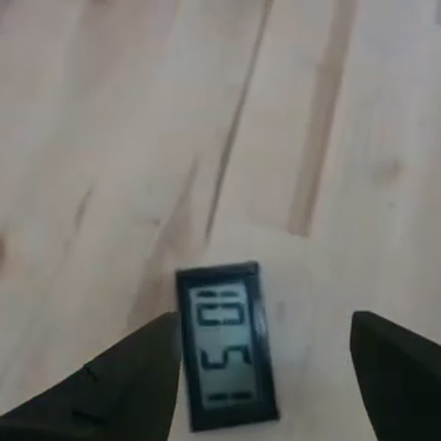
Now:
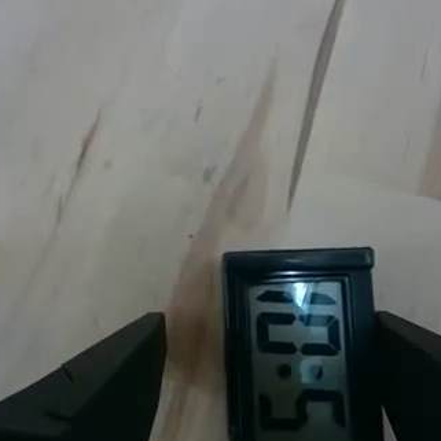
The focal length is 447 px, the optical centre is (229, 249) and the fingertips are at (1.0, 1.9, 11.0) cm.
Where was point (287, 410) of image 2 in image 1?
[217, 358]
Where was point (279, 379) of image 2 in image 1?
[211, 341]
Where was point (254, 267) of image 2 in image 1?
[194, 276]
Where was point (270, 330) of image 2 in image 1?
[204, 313]
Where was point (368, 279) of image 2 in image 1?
[257, 280]
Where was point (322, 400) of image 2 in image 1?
[236, 350]
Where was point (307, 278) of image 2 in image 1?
[223, 281]
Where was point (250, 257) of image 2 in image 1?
[188, 271]
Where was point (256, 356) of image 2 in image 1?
[196, 328]
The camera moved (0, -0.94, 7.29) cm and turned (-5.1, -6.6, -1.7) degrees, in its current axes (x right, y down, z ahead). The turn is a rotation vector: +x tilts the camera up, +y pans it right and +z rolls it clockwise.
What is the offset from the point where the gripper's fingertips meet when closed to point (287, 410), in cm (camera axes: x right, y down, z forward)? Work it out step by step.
In image 1: (217, 358)
Lens distortion: small
Without the rotation = (217, 358) rotated by (5.1, 6.6, 1.7) degrees = (266, 317)
Parallax in y = 317 - 410 = -93 px
Pixels from centre = 317 - 249 = 68 px
Depth = (focal length * move down - pixels from centre * move ahead) / parallax = (447 * (-0.94) - 68 * 7.29) / (-93) = (-420.18 - 495.72) / (-93) = -915.9 / (-93) = 9.8 cm
Right of the camera = (x - centre x) * depth / focal length = (287 - 229) * 9.8 / 447 = 1.3 cm
Down from the camera = (y - centre y) * depth / focal length = (410 - 249) * 9.8 / 447 = 3.5 cm
Offset = (right, down, depth) - fingertips = (1.3, 3.5, 9.8) - (1.0, 1.9, 11.0) = (0.3, 1.6, -1.2) cm
Would closing now pinch that exact spot? maybe
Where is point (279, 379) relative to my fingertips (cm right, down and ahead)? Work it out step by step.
In image 1: (211, 341)
Lens distortion: small
Without the rotation = (211, 341) rotated by (5.1, 6.6, 1.7) degrees = (260, 300)
Parallax in y = 300 - 379 = -79 px
Pixels from centre = 300 - 249 = 51 px
Depth = (focal length * move down - pixels from centre * move ahead) / parallax = (447 * (-0.94) - 51 * 7.29) / (-79) = (-420.18 - 371.79) / (-79) = -791.97 / (-79) = 10.0 cm
Right of the camera = (x - centre x) * depth / focal length = (279 - 229) * 10.0 / 447 = 1.1 cm
Down from the camera = (y - centre y) * depth / focal length = (379 - 249) * 10.0 / 447 = 2.9 cm
Offset = (right, down, depth) - fingertips = (1.1, 2.9, 10.0) - (1.0, 1.9, 11.0) = (0.1, 1.0, -1.0) cm
Would closing now pinch that exact spot? yes
